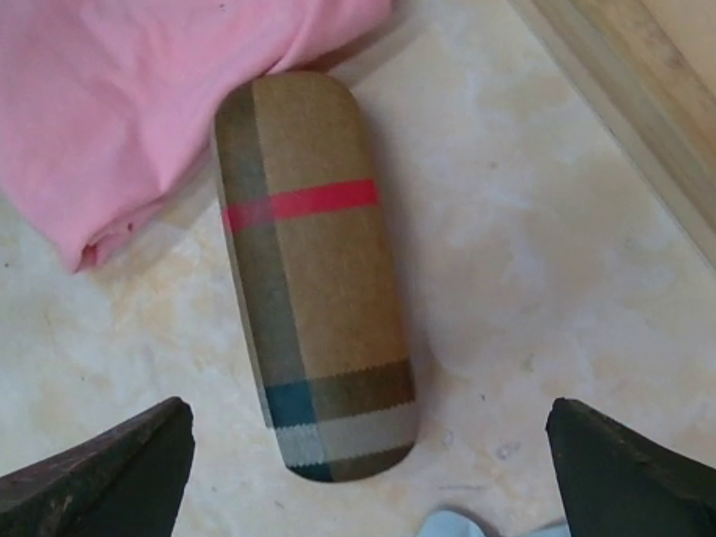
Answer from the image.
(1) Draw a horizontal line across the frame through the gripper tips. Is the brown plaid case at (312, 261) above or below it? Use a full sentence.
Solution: The brown plaid case at (312, 261) appears above the gripper tips in the frame.
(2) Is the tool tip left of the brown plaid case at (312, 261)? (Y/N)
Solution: N
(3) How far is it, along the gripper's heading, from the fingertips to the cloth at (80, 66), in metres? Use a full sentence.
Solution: To be level with the cloth at (80, 66), the gripper must still advance 0.161 metres.
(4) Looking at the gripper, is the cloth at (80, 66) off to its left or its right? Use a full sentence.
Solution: Aligning the TCP with the cloth at (80, 66) requires a shift to the left.
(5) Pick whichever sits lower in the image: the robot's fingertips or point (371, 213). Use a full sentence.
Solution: The robot's fingertips are lower in the image.
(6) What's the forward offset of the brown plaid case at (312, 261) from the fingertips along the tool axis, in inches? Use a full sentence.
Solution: Ignoring sideways offset, the brown plaid case at (312, 261) is ahead of the fingertips along the gripper's axis by 3.2 inches.
